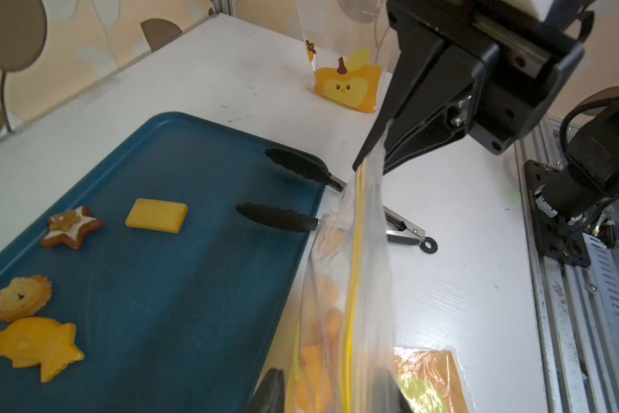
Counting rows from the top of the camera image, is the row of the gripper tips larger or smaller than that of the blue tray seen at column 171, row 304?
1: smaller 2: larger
2
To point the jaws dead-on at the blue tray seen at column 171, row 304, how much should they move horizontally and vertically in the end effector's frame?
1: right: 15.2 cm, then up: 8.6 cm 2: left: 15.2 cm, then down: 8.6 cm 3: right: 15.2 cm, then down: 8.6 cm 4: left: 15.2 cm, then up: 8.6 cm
2
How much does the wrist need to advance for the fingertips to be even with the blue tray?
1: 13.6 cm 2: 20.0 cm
1
